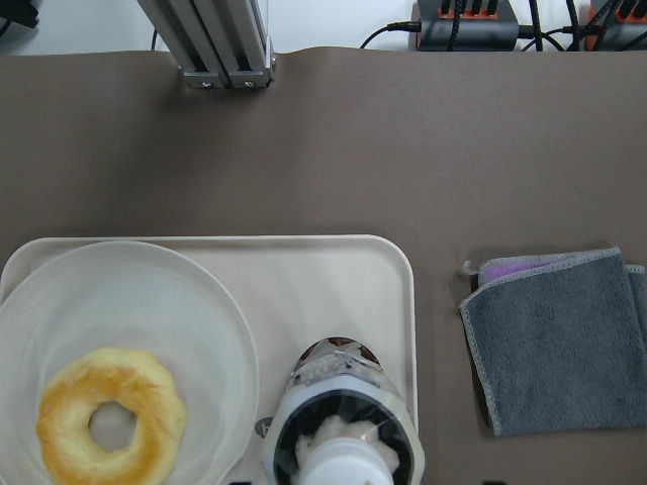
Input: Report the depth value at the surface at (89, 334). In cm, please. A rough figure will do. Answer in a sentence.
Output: The range from the camera to the surface at (89, 334) is 35 centimetres.
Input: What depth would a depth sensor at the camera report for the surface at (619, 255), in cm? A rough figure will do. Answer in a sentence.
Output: Measured from the camera, the surface at (619, 255) is 35 centimetres away.
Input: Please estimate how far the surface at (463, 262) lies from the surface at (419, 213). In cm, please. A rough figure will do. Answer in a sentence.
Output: The surface at (463, 262) and the surface at (419, 213) sit about 5 centimetres from each other.
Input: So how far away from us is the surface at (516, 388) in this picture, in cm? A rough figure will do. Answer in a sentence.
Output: Along the camera's viewing axis, the surface at (516, 388) is 34 centimetres out.
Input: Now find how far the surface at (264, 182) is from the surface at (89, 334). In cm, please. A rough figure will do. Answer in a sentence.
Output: Between the surface at (89, 334) and the surface at (264, 182), the distance is 17 centimetres.
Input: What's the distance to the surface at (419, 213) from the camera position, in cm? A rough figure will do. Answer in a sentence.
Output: Looking through the camera, the surface at (419, 213) is about 36 centimetres away.
